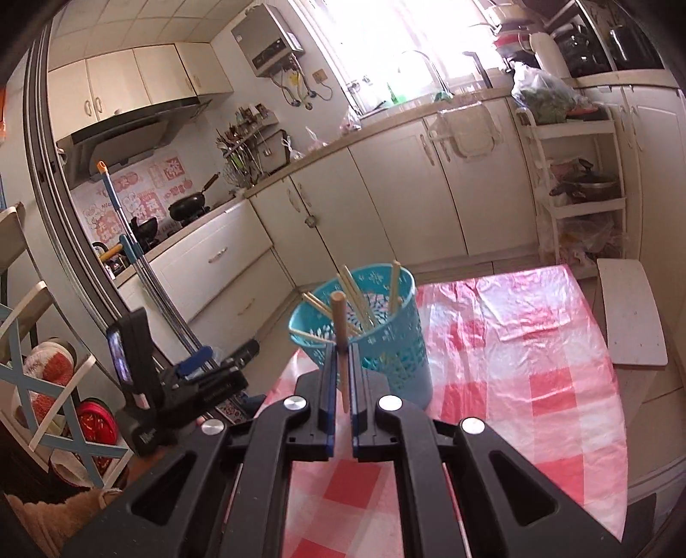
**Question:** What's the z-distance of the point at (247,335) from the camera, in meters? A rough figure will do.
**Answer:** 1.40

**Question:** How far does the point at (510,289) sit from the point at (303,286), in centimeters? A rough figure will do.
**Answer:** 147

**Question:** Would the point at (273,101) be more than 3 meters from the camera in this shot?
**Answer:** No

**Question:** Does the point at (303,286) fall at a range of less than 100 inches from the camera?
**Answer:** Yes

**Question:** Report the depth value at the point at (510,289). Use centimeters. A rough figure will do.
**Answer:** 37

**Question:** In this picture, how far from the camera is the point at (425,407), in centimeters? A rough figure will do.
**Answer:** 28

